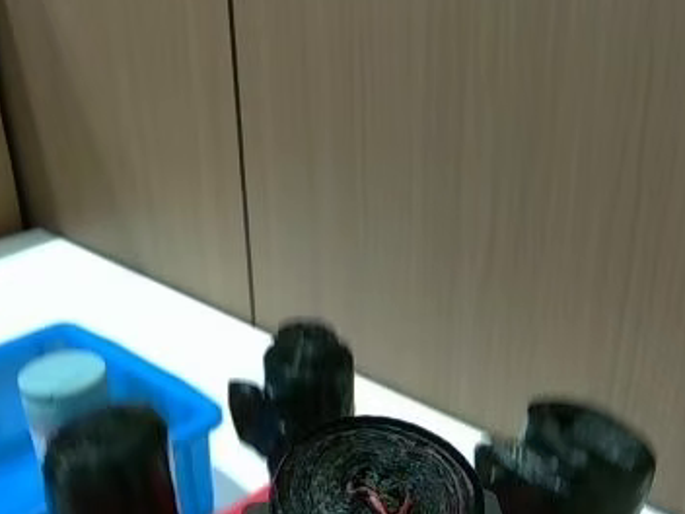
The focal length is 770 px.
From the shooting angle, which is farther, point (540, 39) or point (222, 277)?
point (222, 277)

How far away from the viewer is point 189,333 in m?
0.675

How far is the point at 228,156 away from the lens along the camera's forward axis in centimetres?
63.7

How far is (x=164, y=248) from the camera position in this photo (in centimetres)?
74.4

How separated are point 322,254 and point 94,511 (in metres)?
0.363

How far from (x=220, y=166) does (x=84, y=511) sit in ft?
1.415

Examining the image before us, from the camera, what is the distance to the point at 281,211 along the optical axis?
2.004 feet

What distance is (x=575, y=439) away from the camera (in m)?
0.254

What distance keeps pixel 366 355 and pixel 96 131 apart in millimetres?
373

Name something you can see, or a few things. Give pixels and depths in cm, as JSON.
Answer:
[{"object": "jar", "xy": [63, 396], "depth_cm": 42.8}]

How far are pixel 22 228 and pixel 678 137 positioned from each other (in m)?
0.778

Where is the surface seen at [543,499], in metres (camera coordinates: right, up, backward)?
(0.066, -0.079, -0.246)

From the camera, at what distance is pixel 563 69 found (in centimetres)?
41.6

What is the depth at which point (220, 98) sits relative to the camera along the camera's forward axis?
621mm

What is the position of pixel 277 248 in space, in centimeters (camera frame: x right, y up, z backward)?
(-5.3, 0.7, -62.8)

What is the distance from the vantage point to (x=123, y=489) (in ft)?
0.807

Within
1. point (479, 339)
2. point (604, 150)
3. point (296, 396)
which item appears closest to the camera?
point (296, 396)
